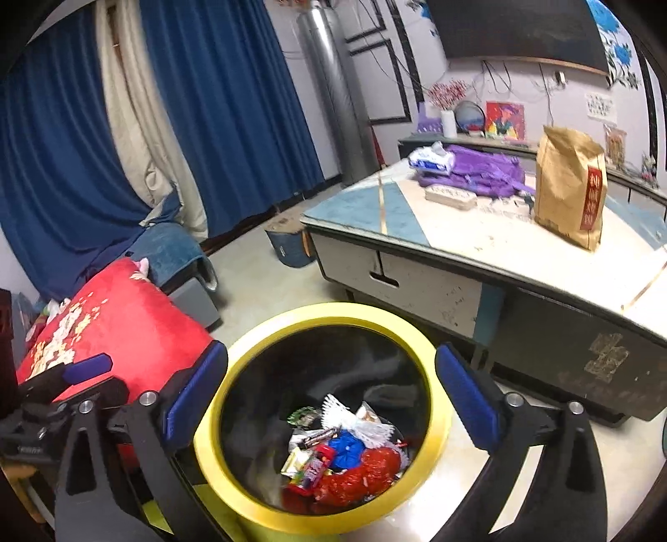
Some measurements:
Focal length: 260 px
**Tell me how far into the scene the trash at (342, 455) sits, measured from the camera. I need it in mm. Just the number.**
336

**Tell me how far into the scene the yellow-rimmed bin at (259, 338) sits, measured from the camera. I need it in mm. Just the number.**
318

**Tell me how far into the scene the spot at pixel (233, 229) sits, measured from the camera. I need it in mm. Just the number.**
2020

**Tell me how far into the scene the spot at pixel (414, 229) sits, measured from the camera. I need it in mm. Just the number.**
592

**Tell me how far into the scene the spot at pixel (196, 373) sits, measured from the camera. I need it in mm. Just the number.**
82

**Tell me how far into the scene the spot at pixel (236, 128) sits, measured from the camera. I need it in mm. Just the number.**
1682

